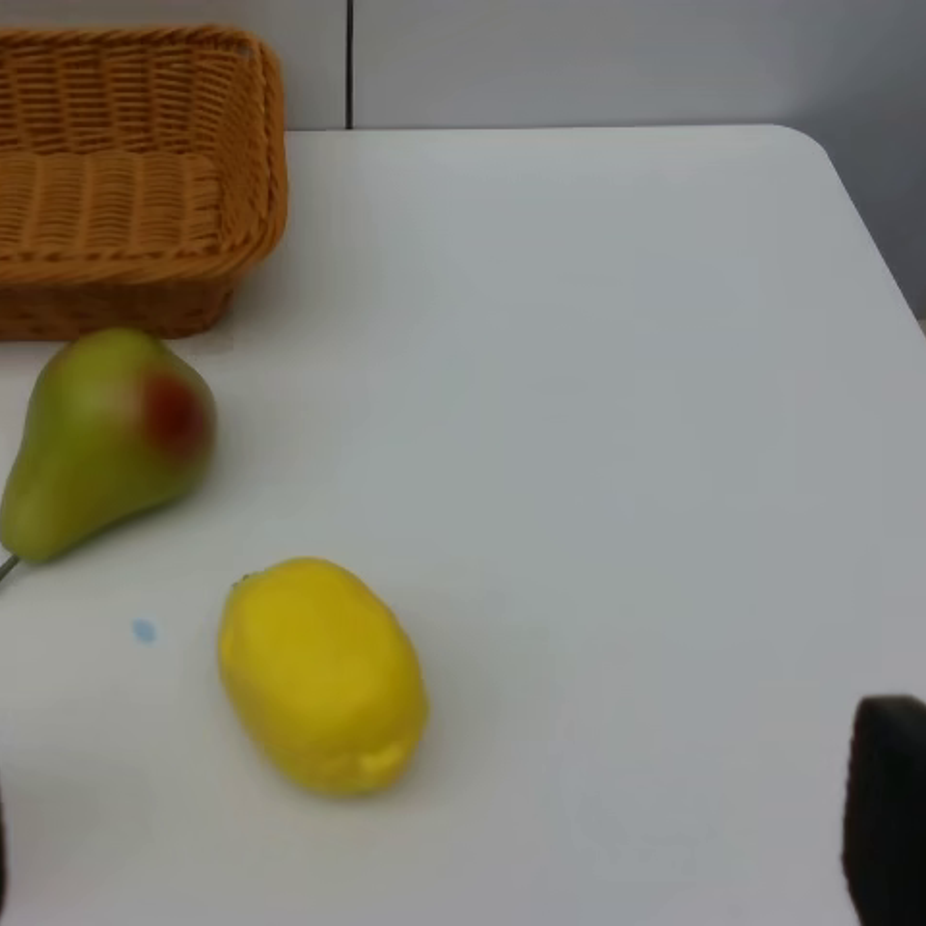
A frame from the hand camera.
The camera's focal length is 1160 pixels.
The approach-axis offset between the TCP and the lemon at column 323, row 674 is 8.3 inches.
The lateral shift required before the jaws line up with the lemon at column 323, row 674 is 0.9 inches to the left.
